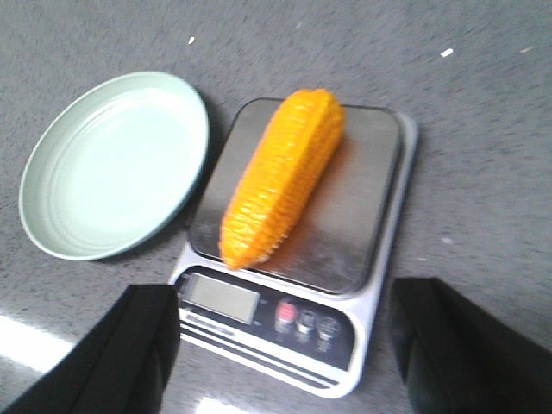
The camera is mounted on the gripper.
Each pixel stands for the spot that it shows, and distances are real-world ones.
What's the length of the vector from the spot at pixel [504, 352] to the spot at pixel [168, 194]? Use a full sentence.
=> In the real scene, the spot at pixel [504, 352] and the spot at pixel [168, 194] are separated by 33 cm, point to point.
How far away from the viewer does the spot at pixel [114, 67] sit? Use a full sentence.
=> The range from the camera to the spot at pixel [114, 67] is 49 cm.
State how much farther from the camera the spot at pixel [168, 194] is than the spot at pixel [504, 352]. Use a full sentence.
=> Along the depth axis, the spot at pixel [168, 194] lies beyond the spot at pixel [504, 352] by 30 cm.
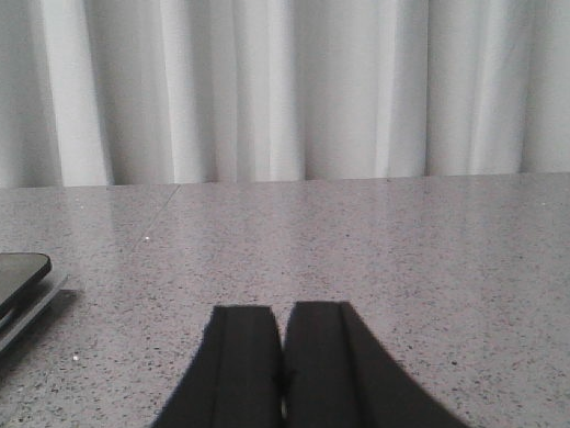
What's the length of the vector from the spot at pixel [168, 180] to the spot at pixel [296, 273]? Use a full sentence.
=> In the real scene, the spot at pixel [168, 180] and the spot at pixel [296, 273] are separated by 34 cm, point to point.
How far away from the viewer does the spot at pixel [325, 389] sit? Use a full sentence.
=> The range from the camera to the spot at pixel [325, 389] is 8 cm.
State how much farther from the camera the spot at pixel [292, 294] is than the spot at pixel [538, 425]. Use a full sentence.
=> Along the depth axis, the spot at pixel [292, 294] lies beyond the spot at pixel [538, 425] by 13 cm.
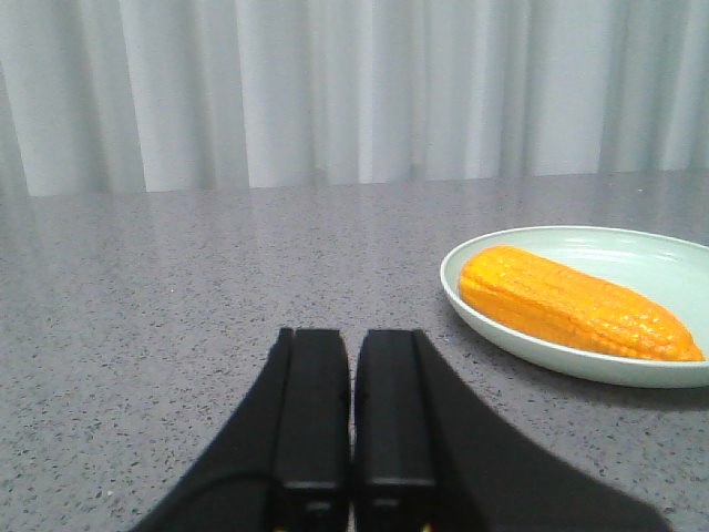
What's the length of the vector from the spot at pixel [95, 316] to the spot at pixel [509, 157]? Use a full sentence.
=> In the real scene, the spot at pixel [95, 316] and the spot at pixel [509, 157] are separated by 55 cm, point to point.
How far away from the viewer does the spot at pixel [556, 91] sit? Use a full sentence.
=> The range from the camera to the spot at pixel [556, 91] is 70 cm.
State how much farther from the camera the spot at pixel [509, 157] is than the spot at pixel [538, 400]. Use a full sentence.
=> Along the depth axis, the spot at pixel [509, 157] lies beyond the spot at pixel [538, 400] by 47 cm.
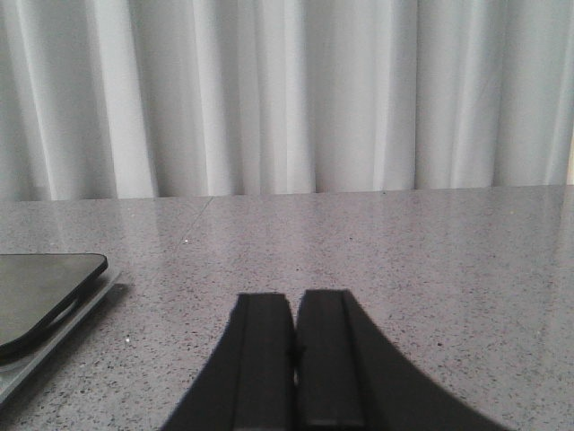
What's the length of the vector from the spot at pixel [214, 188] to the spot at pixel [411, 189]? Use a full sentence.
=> In the real scene, the spot at pixel [214, 188] and the spot at pixel [411, 189] are separated by 32 cm, point to point.
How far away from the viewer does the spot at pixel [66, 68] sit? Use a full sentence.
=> The range from the camera to the spot at pixel [66, 68] is 69 cm.
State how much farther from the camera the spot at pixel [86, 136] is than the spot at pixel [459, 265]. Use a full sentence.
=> Along the depth axis, the spot at pixel [86, 136] lies beyond the spot at pixel [459, 265] by 29 cm.
